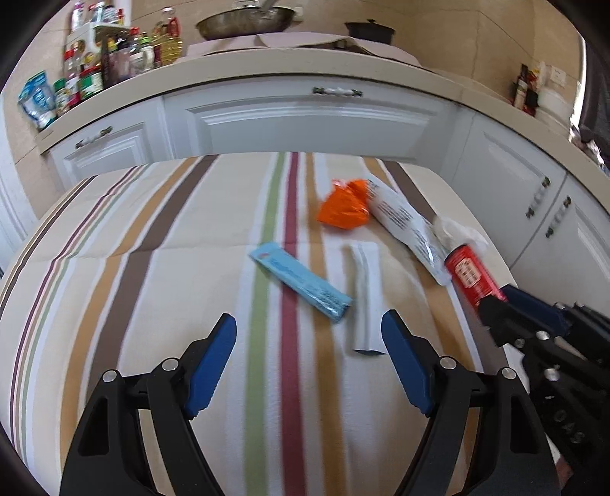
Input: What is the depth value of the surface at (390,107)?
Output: From the lens, the surface at (390,107) is about 49.0 cm away.
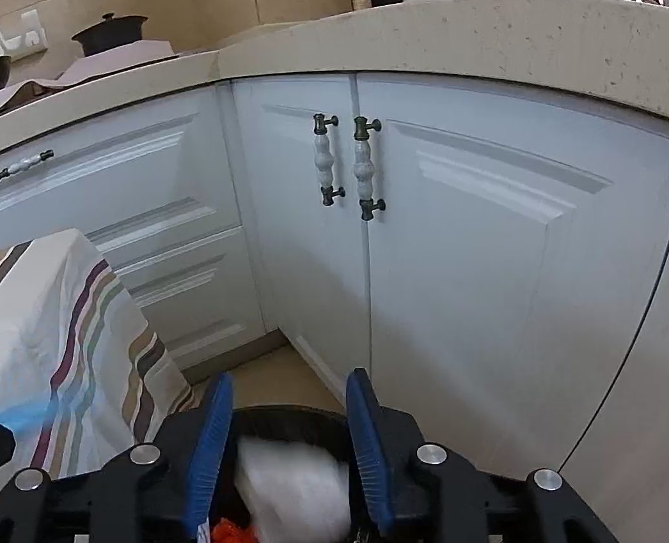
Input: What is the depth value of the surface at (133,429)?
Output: From the lens, the surface at (133,429) is about 37.0 cm away.
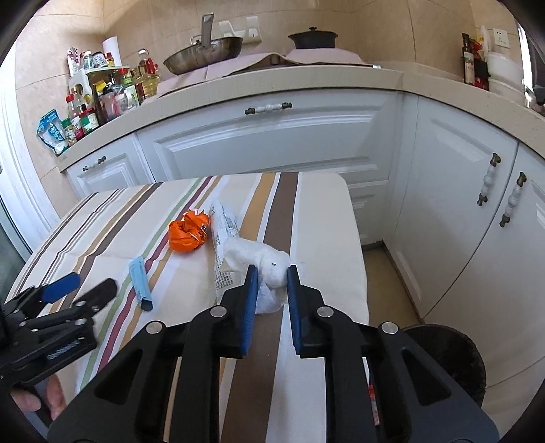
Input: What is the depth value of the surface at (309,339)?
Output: From the lens, the surface at (309,339) is about 6.7 cm away.
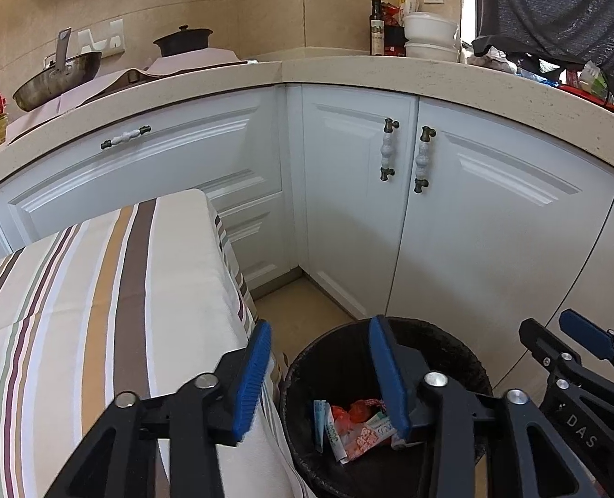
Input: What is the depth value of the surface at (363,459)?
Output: From the lens, the surface at (363,459) is about 32.1 cm away.
